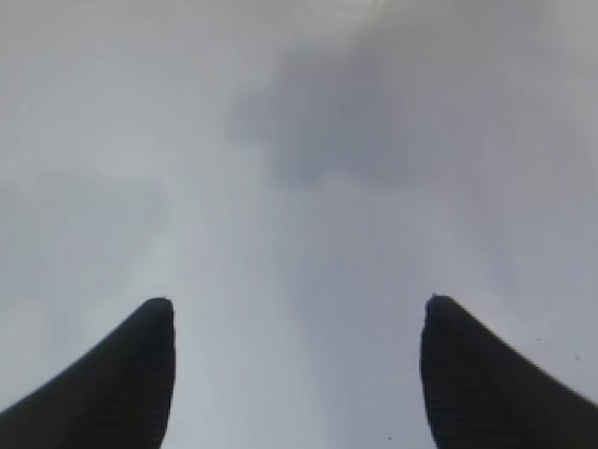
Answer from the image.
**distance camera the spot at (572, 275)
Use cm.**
Roughly 25.5 centimeters.

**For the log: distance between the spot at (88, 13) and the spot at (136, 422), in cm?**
About 18.7 centimeters.

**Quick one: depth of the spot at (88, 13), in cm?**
22.2 centimeters from the camera.

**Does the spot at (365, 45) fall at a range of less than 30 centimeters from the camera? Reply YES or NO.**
YES.

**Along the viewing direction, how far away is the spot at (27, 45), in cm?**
Looks like 21.9 centimeters.

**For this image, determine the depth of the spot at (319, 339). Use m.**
0.239 meters or so.

